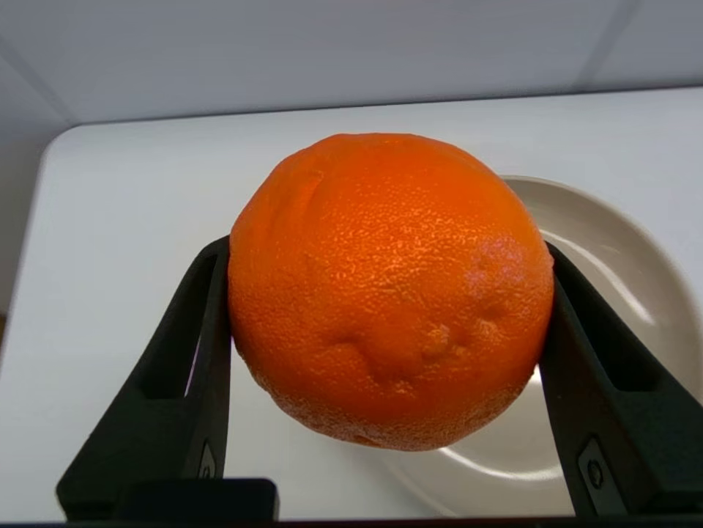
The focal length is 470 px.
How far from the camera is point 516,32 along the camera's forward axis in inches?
11.77

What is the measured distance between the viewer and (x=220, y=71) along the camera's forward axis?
0.327 meters

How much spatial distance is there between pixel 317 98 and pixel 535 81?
161mm

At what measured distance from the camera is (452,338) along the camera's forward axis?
83 millimetres

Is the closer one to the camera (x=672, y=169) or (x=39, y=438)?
(x=39, y=438)

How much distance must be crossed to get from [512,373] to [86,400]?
0.301m

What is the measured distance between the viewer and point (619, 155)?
348mm

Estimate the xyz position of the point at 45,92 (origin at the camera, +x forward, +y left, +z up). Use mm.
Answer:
(335, 220, 123)

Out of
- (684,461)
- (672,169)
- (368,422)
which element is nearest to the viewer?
(684,461)

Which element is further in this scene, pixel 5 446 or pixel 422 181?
pixel 5 446

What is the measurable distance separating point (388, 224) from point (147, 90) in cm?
32.4

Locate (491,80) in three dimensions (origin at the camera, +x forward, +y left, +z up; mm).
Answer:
(344, -102, 133)

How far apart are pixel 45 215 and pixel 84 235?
39mm

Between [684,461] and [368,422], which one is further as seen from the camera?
[368,422]

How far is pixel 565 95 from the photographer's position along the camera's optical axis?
1.201 feet

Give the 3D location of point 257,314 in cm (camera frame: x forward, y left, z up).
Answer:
(9.0, 1.8, -1.0)

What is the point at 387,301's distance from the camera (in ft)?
0.265

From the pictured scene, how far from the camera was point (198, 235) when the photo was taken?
13.35 inches

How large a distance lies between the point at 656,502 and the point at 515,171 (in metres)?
0.310

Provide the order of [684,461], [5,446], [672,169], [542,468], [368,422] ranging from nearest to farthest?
1. [684,461]
2. [368,422]
3. [542,468]
4. [5,446]
5. [672,169]

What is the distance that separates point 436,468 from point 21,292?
0.306m

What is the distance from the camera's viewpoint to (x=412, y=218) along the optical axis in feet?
0.279

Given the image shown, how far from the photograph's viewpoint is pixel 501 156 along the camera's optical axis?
35.1 cm
